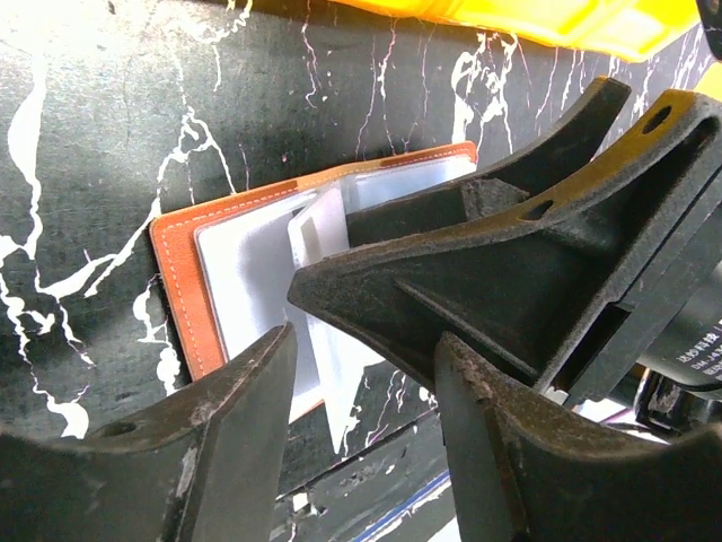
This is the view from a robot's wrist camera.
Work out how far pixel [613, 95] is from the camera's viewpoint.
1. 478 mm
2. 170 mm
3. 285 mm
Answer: 2
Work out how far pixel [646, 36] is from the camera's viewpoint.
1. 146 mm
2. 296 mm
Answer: 2
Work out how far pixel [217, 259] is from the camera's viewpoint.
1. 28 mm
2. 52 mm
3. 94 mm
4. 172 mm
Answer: 4
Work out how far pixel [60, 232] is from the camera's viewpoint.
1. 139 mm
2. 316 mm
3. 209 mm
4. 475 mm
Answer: 1
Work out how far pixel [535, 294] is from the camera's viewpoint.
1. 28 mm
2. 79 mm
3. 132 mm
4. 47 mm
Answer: 3
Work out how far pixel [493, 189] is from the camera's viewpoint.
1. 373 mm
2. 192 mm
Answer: 2
